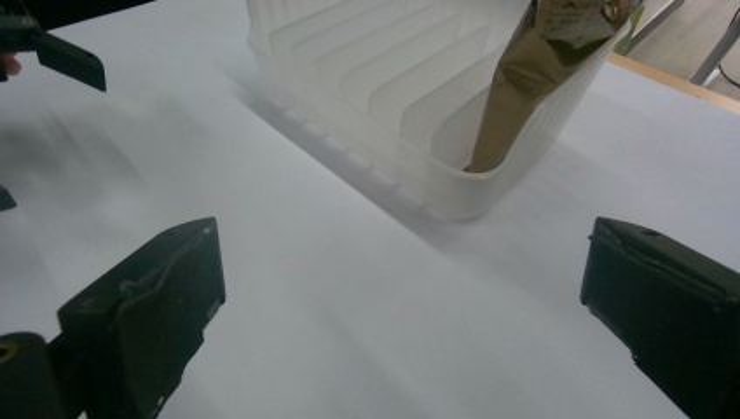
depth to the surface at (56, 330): 0.204 m.
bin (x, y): (384, 96)
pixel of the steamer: Not in the image.
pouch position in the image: (529, 84)
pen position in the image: No pen visible.
